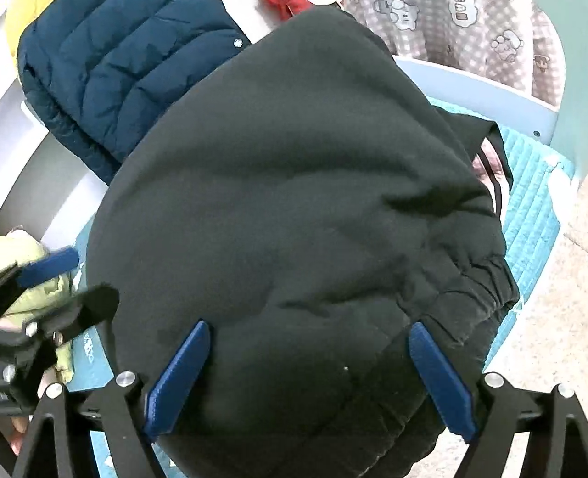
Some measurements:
The offset in depth of the point at (250,25) relative to the grey checked cartoon blanket at pixel (460,30) is 581 millimeters.
The distance from the camera to the point at (138,109) is 611 millimeters.
Ranking the point at (176,36) and the point at (525,199) by depth, the farther comes out as the point at (176,36).
Seen from the camera, the point at (86,370) lies at a depth of 483 millimeters.
The estimated depth of the point at (234,48) from the camera is 621 millimeters.
The point at (92,148) lies at roughly 578 millimeters from the camera.
